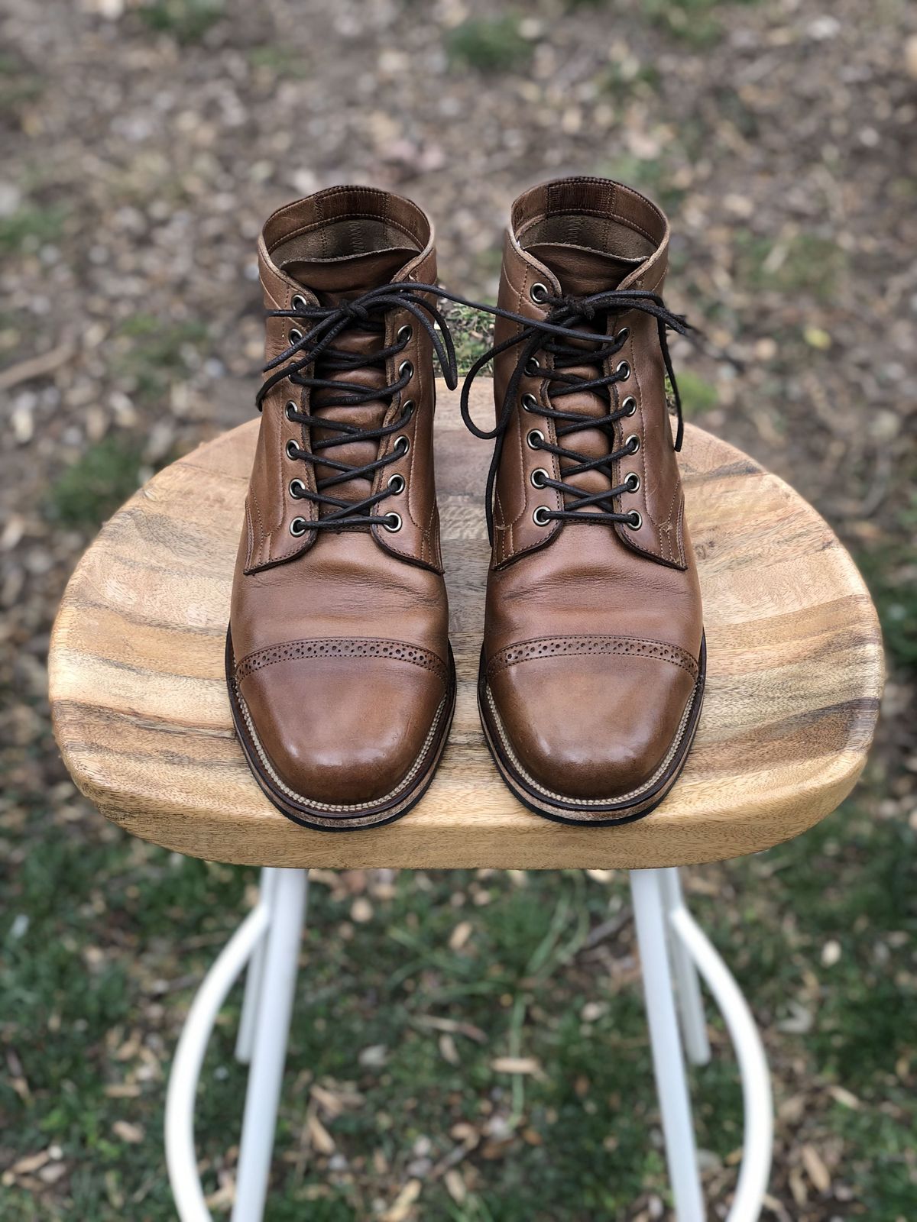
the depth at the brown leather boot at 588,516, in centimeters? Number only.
84
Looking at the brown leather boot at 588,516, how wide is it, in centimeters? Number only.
9
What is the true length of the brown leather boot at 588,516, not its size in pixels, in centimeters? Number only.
31
